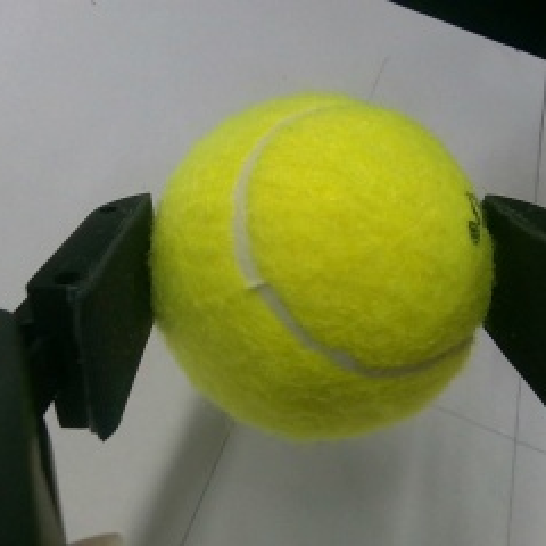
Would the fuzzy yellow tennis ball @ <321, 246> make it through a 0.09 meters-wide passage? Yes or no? Yes
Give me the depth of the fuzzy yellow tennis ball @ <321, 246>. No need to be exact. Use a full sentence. The camera sees the fuzzy yellow tennis ball @ <321, 246> at a depth of 7 centimeters.
